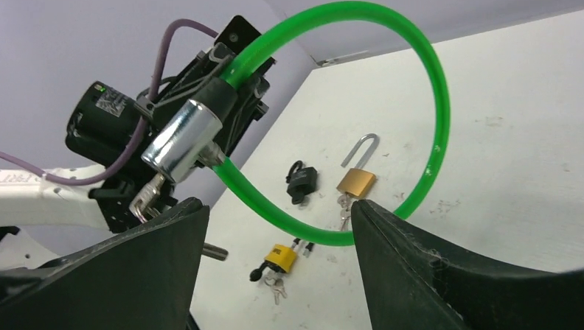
what is distance of the yellow padlock at x=282, y=258 to the camera
[cm] No need to be exact.
Answer:
Along the camera's viewing axis, the yellow padlock at x=282, y=258 is 51 centimetres out.
Which is more close to camera, the brass padlock at x=357, y=182 or the silver lock barrel at x=181, y=140?
Answer:
In the depth comparison of the brass padlock at x=357, y=182 and the silver lock barrel at x=181, y=140, the closer one is the silver lock barrel.
Along the viewing direction, how far away is point x=173, y=275 (cm)? No need to be exact.
Answer:
The camera is separated from point x=173, y=275 by 11 centimetres.
Quick one: depth of the black padlock at x=301, y=181 (cm)? No need to be exact.
Answer:
The picture puts the black padlock at x=301, y=181 at a depth of 61 centimetres.
Give the depth of point x=118, y=135 relative to the camera. [cm] No need to be exact.
Answer:
The camera is separated from point x=118, y=135 by 28 centimetres.
